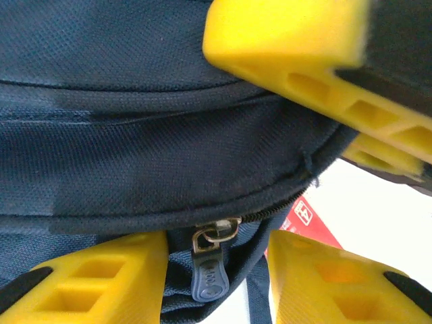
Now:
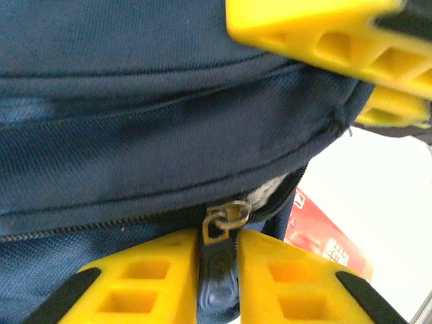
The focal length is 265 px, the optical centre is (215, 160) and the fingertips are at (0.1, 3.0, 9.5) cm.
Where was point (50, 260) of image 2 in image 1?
[13, 250]
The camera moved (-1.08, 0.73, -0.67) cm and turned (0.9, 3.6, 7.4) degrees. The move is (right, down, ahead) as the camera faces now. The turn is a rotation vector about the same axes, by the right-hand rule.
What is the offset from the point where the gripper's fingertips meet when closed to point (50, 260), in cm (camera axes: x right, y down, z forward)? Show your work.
Same point in image 1: (13, 250)
Lens distortion: small
Without the rotation = (13, 250) rotated by (-0.9, -3.6, -7.4) degrees = (-1, 287)
Parallax in x = -1 - 50 = -51 px
Pixels from centre = -1 - 215 = -216 px
Depth = (focal length · move right - pixels from centre · move ahead) / parallax = (265 · (-1.08) - (-216) · (-0.67)) / (-51) = (-286.2 - 144.72) / (-51) = -430.92 / (-51) = 8.4 cm
Right of the camera = (x - centre x) · depth / focal length = (50 - 215) · 8.4 / 265 = -5.2 cm
Down from the camera = (y - centre y) · depth / focal length = (260 - 160) · 8.4 / 265 = 3.2 cm
Offset = (right, down, depth) - fingertips = (-5.2, 3.2, 8.4) - (0.1, 3.0, 9.5) = (-5.3, 0.2, -1.1) cm
Would the fingertips close on that exact spot? no
